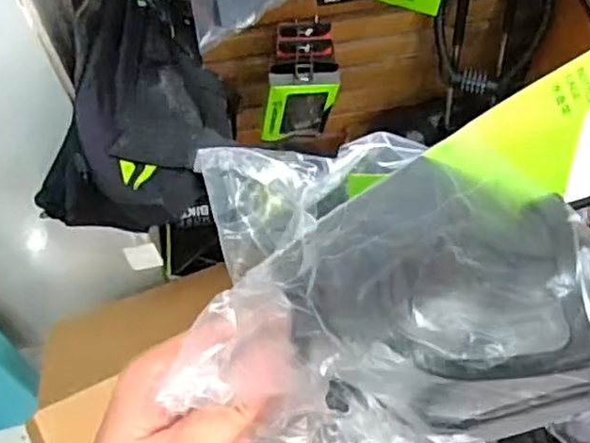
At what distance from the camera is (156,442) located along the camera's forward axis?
269mm

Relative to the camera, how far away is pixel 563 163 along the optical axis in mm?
300

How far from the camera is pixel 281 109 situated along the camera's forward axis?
0.975 meters

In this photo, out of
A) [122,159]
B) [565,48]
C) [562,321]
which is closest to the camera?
[562,321]

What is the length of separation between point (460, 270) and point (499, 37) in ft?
3.115

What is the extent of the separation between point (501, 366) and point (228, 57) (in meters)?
0.927

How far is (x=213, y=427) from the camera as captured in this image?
273mm

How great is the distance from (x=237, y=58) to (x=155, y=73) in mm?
295

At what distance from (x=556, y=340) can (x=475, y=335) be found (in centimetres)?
2.5

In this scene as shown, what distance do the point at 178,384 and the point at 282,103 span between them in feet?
2.444

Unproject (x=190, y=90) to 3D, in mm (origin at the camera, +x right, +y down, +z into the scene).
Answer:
(-118, -152, 775)

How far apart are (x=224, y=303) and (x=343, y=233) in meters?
0.054

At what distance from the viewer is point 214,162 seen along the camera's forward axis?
1.109ft

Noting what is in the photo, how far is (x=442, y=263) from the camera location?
0.740 feet

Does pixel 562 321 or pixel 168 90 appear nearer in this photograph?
pixel 562 321

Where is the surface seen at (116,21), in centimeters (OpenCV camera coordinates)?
(-21.4, -24.5, 82.0)

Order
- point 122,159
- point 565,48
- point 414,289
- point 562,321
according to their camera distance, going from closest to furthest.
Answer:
point 562,321
point 414,289
point 122,159
point 565,48

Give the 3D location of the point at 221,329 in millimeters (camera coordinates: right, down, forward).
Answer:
(-28, 42, 262)

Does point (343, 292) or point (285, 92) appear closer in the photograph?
point (343, 292)

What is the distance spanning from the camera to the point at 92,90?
2.579 feet

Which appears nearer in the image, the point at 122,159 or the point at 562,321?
the point at 562,321

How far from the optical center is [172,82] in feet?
2.563

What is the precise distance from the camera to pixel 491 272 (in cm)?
21.5
